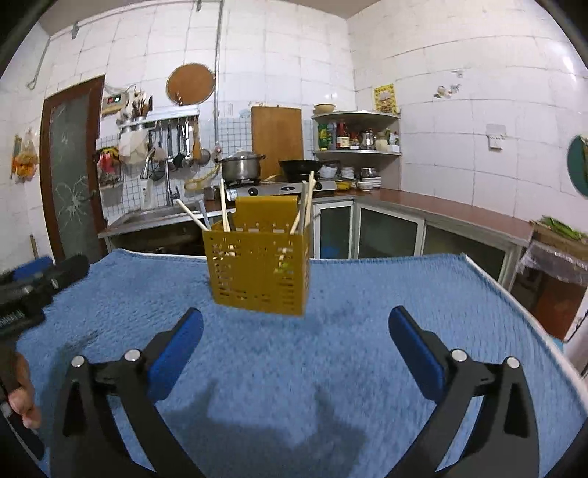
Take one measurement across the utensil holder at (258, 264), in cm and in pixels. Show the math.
True size ≈ 17.7 cm
Edge pixels: (256, 197), (256, 310)
Size in the image = 310 - 197 = 113 px
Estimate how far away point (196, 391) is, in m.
0.187
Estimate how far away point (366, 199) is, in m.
1.313
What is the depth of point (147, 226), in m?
0.921
